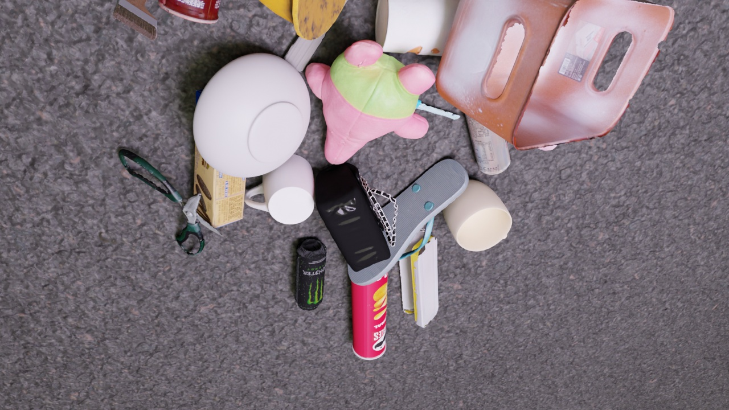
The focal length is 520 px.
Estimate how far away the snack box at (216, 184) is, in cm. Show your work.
Opposite edges: (195, 145), (240, 219)
Actual size parallel to the image plane ≈ 12.7 cm
Size in the image = sqrt((240 - 195)^2 + (219 - 145)^2) = 87 px
Depth = focal length * actual size / size in the image = 520 * 12.7 / 87 = 75.9 cm
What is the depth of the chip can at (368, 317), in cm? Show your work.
Opposite edges: (369, 284), (368, 359)
Actual size parallel to the image plane ≈ 14.3 cm
Size in the image = sqrt((369 - 368)^2 + (359 - 284)^2) = 75 px
Depth = focal length * actual size / size in the image = 520 * 14.3 / 75 = 99.1 cm
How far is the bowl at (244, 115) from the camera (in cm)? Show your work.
Opposite edges: (251, 53), (251, 177)
Actual size parallel to the image plane ≈ 16.7 cm
Size in the image = 177 - 53 = 124 px
Depth = focal length * actual size / size in the image = 520 * 16.7 / 124 = 70.0 cm
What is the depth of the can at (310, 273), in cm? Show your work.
Opposite edges: (312, 236), (309, 310)
Actual size parallel to the image plane ≈ 13.1 cm
Size in the image = sqrt((312 - 309)^2 + (310 - 236)^2) = 74 px
Depth = focal length * actual size / size in the image = 520 * 13.1 / 74 = 92.1 cm
